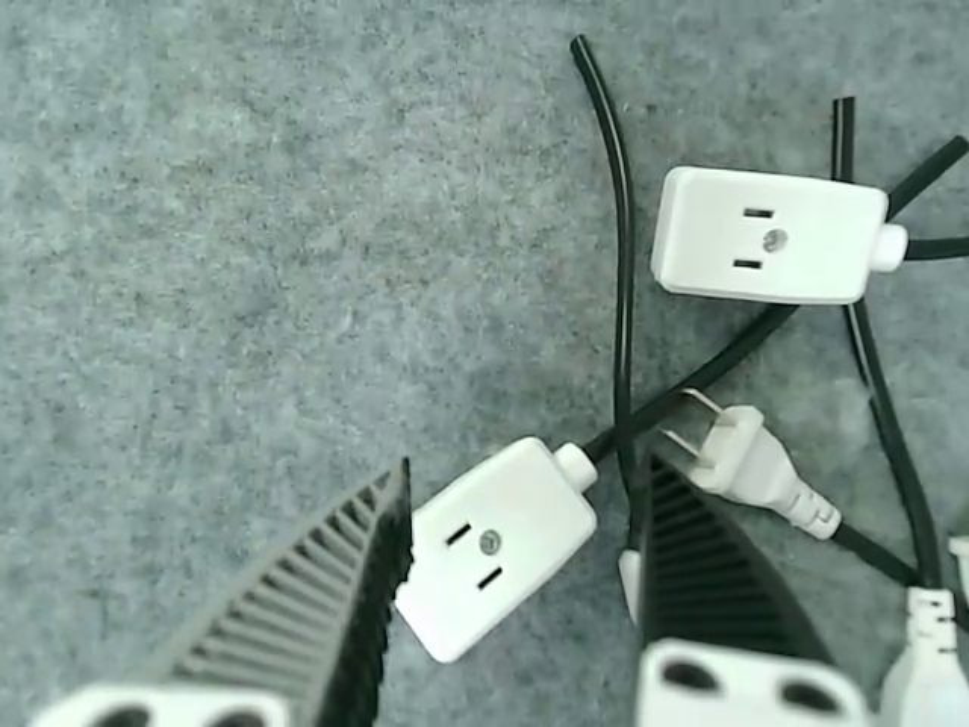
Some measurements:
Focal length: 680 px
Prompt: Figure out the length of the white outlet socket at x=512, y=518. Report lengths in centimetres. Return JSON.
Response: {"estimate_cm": 5.5}

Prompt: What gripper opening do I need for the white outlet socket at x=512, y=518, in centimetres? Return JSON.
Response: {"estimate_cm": 3.0}

